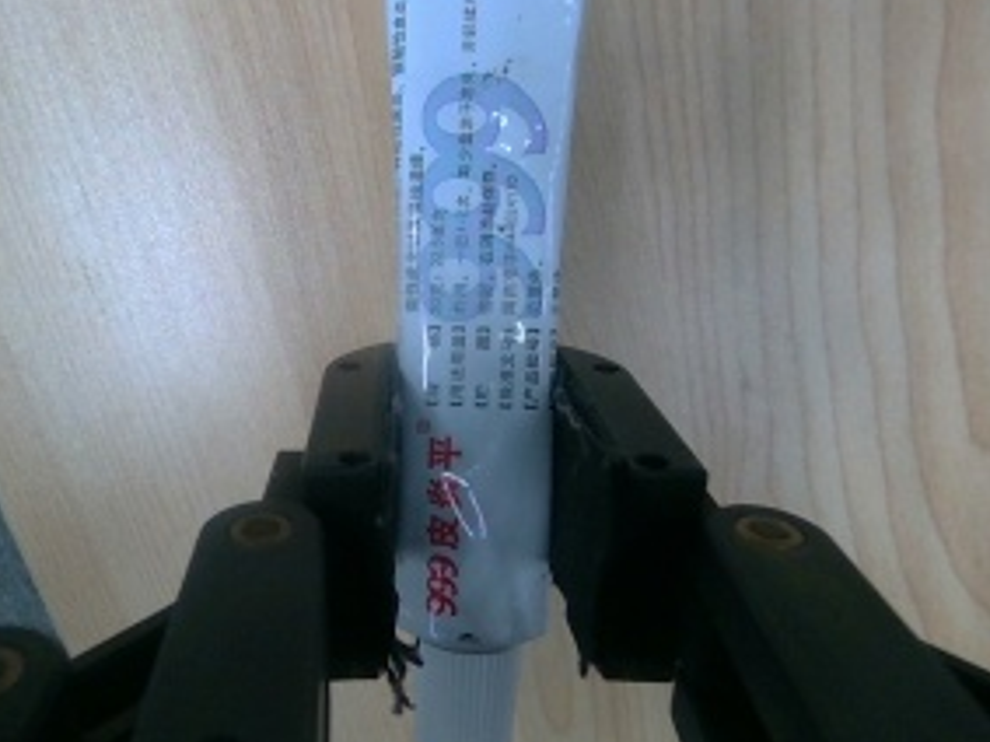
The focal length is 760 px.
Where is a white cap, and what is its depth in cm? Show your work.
Location: (463, 680)
Endpoints: (416, 707), (510, 711)
Apparent size = sqrt((510 - 416)^2 + (711 - 707)^2) = 94 px
Physical size ≈ 1.2 cm
Distance from the camera = focal length * physical size / apparent size = 760 * 1.2 / 94 = 9.7 cm
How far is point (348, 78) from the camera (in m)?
0.163
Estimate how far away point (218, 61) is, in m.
0.161
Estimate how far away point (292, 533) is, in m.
0.072
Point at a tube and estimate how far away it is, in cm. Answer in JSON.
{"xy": [484, 15], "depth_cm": 8.2}
